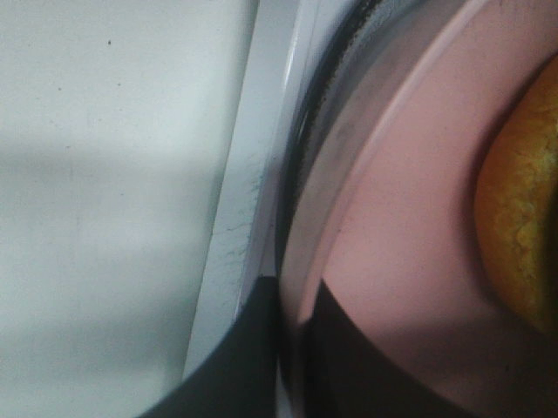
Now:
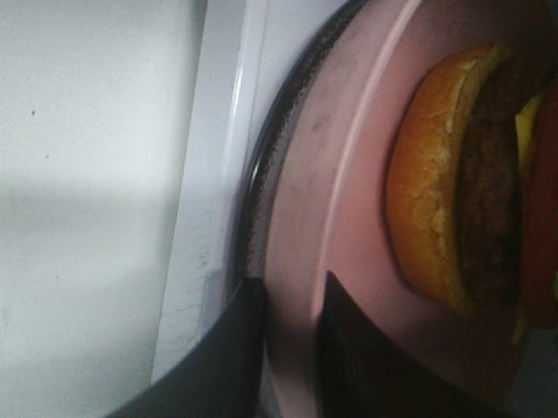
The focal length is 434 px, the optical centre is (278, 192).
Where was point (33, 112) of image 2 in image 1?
[110, 45]
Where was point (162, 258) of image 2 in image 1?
[210, 189]
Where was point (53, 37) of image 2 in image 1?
out of view
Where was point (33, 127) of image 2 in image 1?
[110, 58]
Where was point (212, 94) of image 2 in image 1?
[269, 37]
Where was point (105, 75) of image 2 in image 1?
[171, 15]
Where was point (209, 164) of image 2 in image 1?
[263, 101]
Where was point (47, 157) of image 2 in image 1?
[120, 86]
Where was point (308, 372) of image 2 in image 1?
on the gripper
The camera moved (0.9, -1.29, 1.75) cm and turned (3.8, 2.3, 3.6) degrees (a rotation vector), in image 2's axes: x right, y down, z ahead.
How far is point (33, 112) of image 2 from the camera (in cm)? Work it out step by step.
Match in image 1: (110, 45)
Lens distortion: small
With the camera's turn undone = (110, 45) rotated by (-3.8, -2.3, -3.6) degrees = (85, 85)
Disparity in x = 85 - 33 = 52 px
Pixels from centre = 85 - 278 = -193 px
Depth = (focal length × move right - pixels from centre × move ahead) / disparity = (434 × 0.9 - (-193) × 1.75) / 52 = (390.6 - (-337.75)) / 52 = 728.35 / 52 = 14.0 cm
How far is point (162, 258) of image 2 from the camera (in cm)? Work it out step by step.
Match in image 1: (210, 189)
Lens distortion: small
With the camera's turn undone = (210, 189) rotated by (-3.8, -2.3, -3.6) degrees = (193, 223)
Disparity in y = 223 - 258 = -35 px
Pixels from centre = 223 - 192 = 31 px
Depth = (focal length × move down - pixels from centre × move ahead) / disparity = (434 × (-1.29) - 31 × 1.75) / (-35) = (-559.86 - 54.25) / (-35) = -614.11 / (-35) = 17.5 cm
